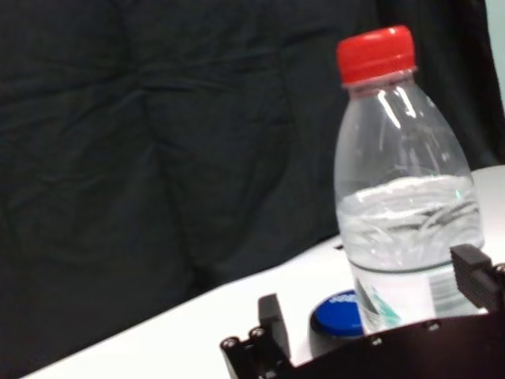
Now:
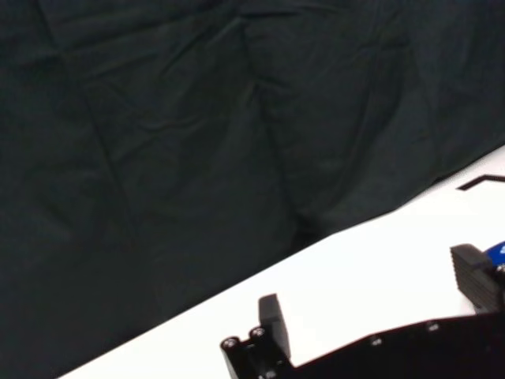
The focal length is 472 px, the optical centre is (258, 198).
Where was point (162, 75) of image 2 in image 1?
[61, 135]
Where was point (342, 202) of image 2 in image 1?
[233, 255]
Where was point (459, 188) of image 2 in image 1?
[335, 248]
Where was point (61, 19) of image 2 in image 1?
out of view
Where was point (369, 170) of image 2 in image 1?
[258, 227]
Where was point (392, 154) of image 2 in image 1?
[279, 214]
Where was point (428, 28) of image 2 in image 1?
[309, 109]
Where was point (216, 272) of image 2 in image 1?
[106, 318]
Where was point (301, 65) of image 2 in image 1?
[196, 133]
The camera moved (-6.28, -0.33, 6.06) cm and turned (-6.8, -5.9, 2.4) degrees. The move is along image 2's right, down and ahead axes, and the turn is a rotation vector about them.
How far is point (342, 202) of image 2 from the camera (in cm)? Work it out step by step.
Same point in image 1: (233, 255)
Lens distortion: small
Corrected for the turn = (233, 255) rotated by (6.8, 5.9, -2.4) degrees = (283, 199)
Disparity in x = 283 − 342 = -59 px
Pixels from centre = 283 − 258 = 25 px
Depth = (focal length × move right − pixels from centre × move ahead) ÷ disparity = (472 × (-6.28) − 25 × 6.06) ÷ (-59) = (-2964.16 − 151.5) ÷ (-59) = -3115.66 ÷ (-59) = 52.8 cm
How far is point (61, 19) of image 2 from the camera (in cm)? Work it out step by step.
Same point in image 1: out of view, so can't triangulate
Depth ≈ 36.2 cm
